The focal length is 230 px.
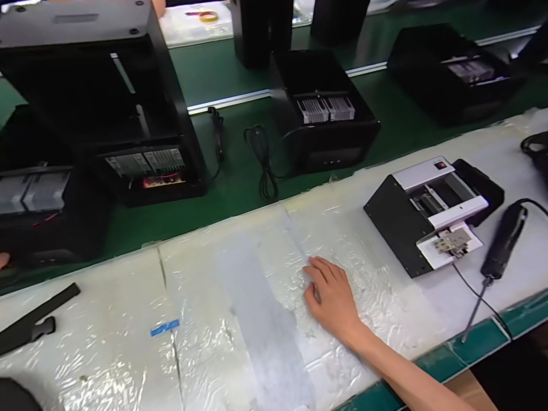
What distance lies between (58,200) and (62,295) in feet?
0.588

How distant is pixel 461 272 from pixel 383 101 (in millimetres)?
532

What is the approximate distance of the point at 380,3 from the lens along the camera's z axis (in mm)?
1312

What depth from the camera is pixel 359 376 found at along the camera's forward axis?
1.311ft

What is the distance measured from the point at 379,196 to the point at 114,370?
1.898ft

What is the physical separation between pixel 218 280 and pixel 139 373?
0.191 meters

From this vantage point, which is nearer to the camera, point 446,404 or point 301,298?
point 446,404

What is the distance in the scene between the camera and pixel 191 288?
457mm

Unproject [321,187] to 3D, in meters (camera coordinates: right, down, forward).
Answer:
(0.118, -0.046, 0.588)

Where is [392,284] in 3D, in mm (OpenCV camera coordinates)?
(242, 161, 477)

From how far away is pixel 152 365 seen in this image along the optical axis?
398 millimetres

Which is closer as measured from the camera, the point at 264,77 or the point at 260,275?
the point at 260,275

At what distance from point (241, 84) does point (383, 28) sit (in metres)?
1.029

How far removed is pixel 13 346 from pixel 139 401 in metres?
0.244

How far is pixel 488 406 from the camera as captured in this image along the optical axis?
62.2 cm

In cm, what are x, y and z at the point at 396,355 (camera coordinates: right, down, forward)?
(20.1, 24.5, 38.2)

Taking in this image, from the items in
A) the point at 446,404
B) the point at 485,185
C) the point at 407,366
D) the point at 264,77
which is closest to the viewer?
the point at 446,404

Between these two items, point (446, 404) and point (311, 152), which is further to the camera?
point (311, 152)

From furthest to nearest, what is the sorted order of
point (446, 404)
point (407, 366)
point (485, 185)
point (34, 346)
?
point (485, 185) > point (34, 346) > point (407, 366) > point (446, 404)

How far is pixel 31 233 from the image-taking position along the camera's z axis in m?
0.431

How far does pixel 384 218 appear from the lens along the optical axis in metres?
0.498

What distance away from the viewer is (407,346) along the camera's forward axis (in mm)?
423

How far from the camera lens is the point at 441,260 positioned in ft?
1.397
